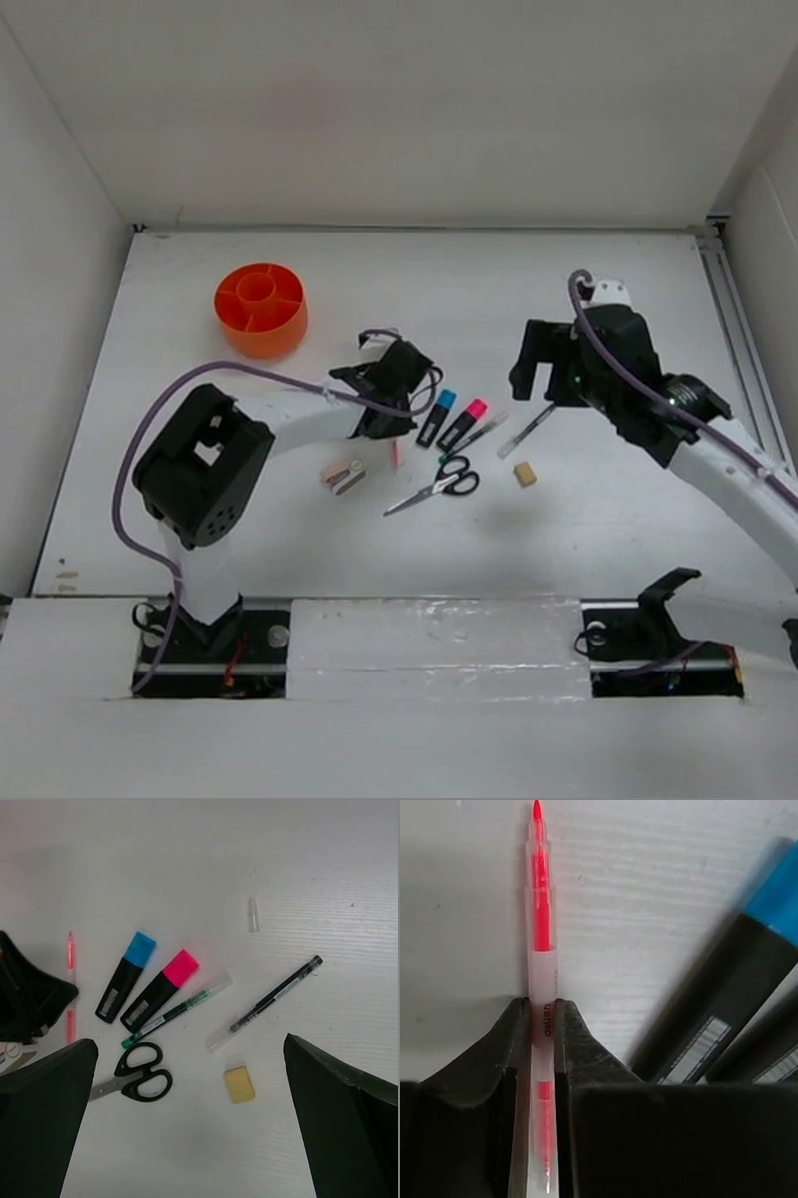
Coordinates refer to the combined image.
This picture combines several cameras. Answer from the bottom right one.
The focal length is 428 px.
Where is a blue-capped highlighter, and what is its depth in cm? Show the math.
Pixel: (768, 955)
Edges: (718, 945), (774, 990)
Size in pixels = √((774 − 718)² + (990 − 945)²) = 72 px
True size ≈ 2.5 cm
Distance = focal length × true size ÷ size in pixels = 428 × 2.5 ÷ 72 = 14.9 cm
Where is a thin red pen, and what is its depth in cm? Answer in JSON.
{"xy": [538, 901], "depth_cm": 13.6}
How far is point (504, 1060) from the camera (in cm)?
9.0
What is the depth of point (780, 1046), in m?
0.158
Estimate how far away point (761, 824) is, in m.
0.142
